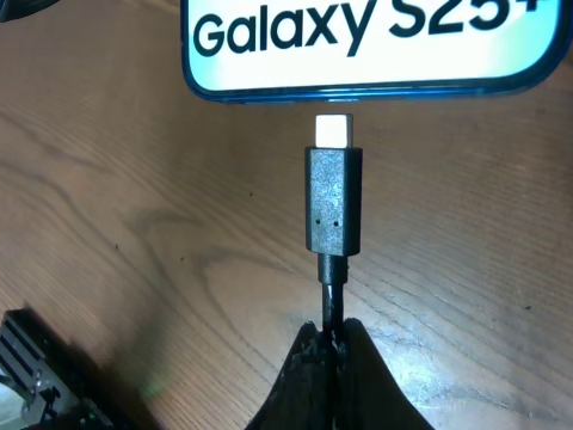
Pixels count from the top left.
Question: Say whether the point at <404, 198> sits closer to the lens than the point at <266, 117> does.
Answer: yes

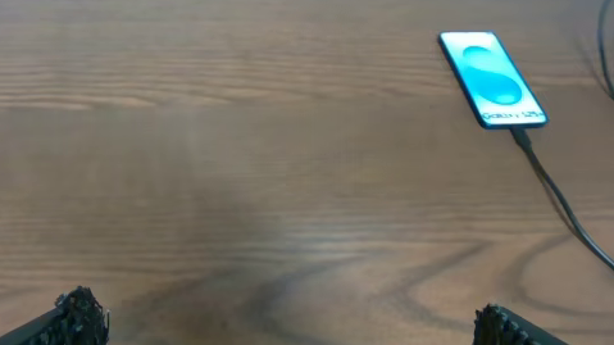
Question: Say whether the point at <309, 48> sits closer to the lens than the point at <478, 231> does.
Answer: no

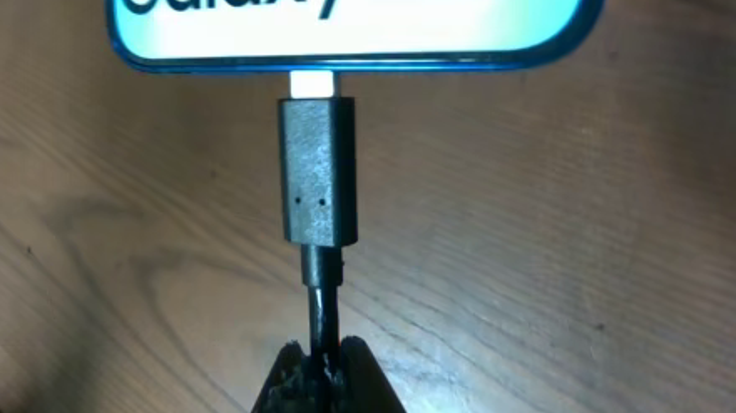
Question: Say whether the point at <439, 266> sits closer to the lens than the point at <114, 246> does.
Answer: yes

